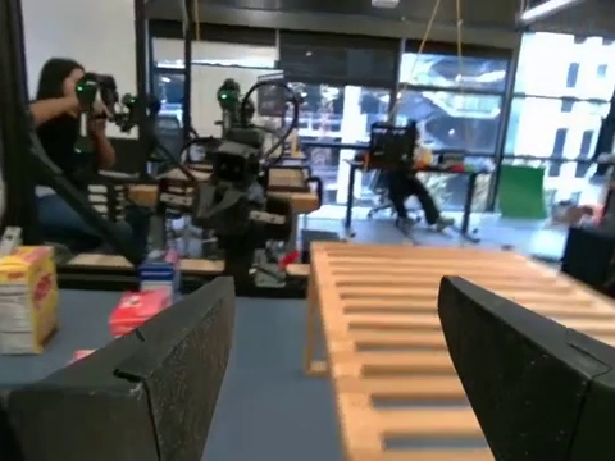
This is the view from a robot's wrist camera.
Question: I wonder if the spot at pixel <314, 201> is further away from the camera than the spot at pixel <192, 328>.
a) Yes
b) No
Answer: a

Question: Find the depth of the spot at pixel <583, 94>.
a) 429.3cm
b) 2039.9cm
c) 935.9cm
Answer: a

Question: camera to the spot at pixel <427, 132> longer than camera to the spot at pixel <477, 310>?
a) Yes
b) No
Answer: a

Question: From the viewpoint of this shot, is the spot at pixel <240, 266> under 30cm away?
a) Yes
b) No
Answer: b

